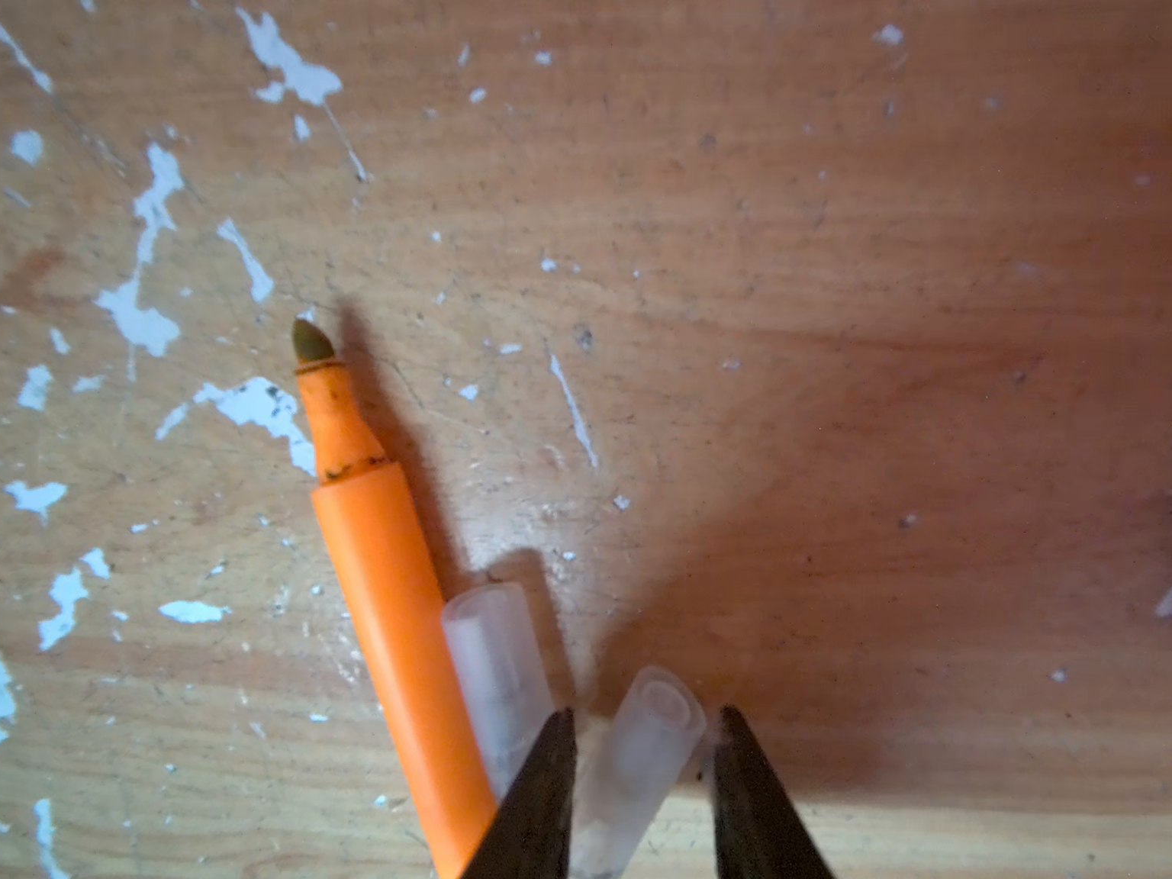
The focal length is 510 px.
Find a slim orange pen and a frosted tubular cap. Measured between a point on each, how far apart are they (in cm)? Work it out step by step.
Slim orange pen: at (364, 497), depth ≈ 8.9 cm
Frosted tubular cap: at (633, 751), depth ≈ 9.6 cm
Offset in the image plane ≈ 6.5 cm
Depth offset = 9.6 - 8.9 = 0.7 cm
Straight-line distance = √(offset in the image plane² + depth offset²) = √(6.5² + 0.7²) = 6.5 cm
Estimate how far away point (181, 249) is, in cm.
9.8
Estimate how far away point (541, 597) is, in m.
0.103
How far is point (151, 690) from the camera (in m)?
0.117
